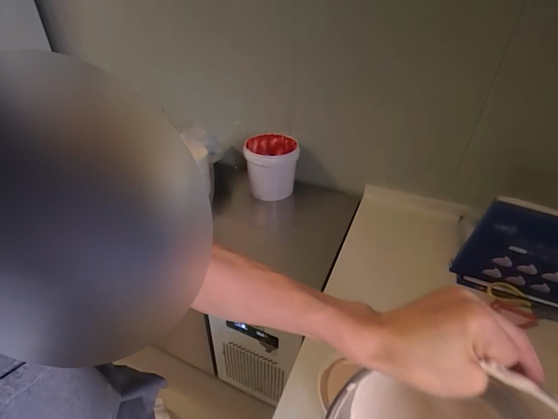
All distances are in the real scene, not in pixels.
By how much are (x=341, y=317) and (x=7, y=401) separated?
0.780 feet

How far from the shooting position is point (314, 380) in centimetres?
60.9

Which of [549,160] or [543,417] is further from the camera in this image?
[549,160]

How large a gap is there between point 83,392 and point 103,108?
158.8 centimetres

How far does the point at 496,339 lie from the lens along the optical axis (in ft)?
0.763

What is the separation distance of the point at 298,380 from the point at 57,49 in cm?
169.2

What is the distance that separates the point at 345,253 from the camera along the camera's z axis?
1346 millimetres

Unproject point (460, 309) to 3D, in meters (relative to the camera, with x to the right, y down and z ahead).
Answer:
(0.139, 0.076, 0.243)

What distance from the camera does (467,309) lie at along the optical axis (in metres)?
0.241

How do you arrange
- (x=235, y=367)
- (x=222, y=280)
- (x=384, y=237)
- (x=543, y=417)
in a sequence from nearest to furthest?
1. (x=222, y=280)
2. (x=543, y=417)
3. (x=235, y=367)
4. (x=384, y=237)

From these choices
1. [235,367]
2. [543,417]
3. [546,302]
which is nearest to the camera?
[543,417]

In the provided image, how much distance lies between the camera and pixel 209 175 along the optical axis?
113.7 cm

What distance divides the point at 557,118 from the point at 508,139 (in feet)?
0.450

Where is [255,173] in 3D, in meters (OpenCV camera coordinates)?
(-0.085, -0.130, 1.137)

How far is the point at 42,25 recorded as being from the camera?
1344 mm

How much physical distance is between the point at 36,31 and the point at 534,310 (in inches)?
82.04

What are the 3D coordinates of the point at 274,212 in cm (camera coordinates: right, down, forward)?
(-2.0, 1.1, 129.3)

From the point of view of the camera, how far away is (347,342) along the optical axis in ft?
0.890

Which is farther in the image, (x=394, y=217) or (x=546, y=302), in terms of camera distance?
(x=394, y=217)

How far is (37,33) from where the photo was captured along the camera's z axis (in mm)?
1364

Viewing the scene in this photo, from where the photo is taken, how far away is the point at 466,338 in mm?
233

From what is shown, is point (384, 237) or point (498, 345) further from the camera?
point (384, 237)

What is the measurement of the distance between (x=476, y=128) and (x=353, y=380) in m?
1.084
